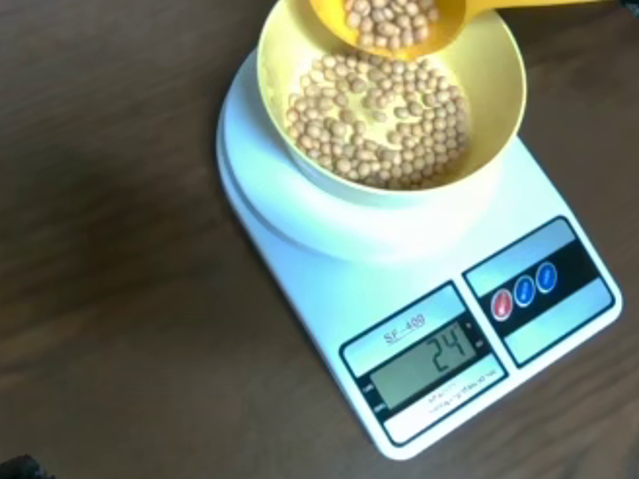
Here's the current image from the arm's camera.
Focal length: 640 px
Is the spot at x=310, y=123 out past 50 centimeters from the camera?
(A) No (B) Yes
A
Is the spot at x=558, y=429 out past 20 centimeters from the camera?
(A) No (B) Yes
B
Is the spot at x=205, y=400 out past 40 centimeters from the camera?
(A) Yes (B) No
B
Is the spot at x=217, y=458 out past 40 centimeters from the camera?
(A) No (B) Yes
A
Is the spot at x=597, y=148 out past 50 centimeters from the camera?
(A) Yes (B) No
B
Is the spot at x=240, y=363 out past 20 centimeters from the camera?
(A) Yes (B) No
A
